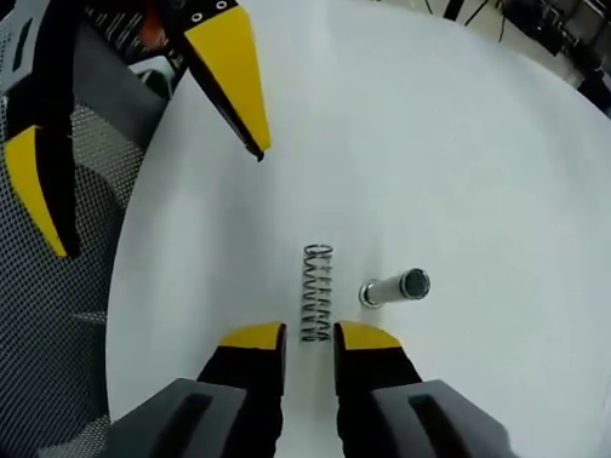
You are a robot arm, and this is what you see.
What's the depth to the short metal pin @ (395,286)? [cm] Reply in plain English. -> It's about 8.9 cm away.
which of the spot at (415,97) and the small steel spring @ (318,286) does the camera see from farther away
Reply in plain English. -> I think the spot at (415,97).
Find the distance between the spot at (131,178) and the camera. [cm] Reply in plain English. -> The spot at (131,178) sits about 17.1 cm away.
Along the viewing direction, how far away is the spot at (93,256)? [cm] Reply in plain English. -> 14.4 cm or so.
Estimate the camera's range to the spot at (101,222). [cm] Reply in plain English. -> It's roughly 15.1 cm from the lens.
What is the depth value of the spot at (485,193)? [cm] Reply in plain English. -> About 16.3 cm from the camera.
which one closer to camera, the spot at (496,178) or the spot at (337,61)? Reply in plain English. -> The spot at (496,178).
